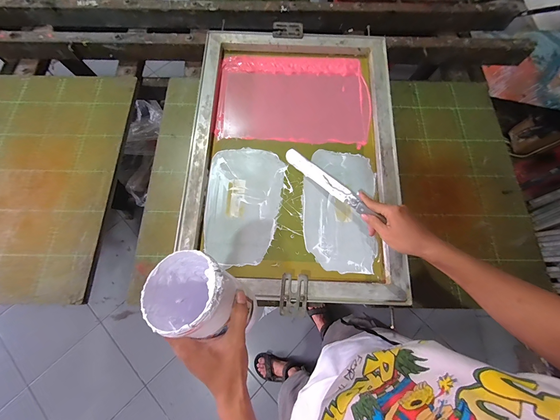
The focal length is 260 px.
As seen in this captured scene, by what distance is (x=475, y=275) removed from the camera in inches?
15.50

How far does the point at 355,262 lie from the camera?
551mm

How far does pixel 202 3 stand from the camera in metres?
0.757

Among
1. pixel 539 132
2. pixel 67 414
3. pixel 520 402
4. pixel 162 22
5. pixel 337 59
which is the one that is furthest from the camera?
pixel 539 132

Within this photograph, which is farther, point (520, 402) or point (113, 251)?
point (113, 251)

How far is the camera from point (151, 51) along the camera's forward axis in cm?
73.2

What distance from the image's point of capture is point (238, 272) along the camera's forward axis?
21.26 inches

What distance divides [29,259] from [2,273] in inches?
2.25

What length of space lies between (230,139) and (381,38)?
49.4 cm

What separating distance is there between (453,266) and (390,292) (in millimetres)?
137

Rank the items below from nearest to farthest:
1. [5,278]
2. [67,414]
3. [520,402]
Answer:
[520,402] < [5,278] < [67,414]

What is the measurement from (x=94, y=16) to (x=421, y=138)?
1.002 meters

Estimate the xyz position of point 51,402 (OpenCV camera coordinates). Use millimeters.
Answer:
(-1103, 928, 1245)

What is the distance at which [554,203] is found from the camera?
1.297 meters

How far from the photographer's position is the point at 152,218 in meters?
0.584

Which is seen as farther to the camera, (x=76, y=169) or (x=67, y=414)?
(x=67, y=414)

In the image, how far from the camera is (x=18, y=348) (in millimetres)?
1412

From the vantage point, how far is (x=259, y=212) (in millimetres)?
582

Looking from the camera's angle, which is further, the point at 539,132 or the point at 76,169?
the point at 539,132

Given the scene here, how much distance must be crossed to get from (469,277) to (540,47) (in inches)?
63.44

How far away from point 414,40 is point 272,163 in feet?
1.818

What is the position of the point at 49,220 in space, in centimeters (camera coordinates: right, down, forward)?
(-52.0, 2.3, 58.4)

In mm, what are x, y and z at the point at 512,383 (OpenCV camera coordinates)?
(191, 142, 212)
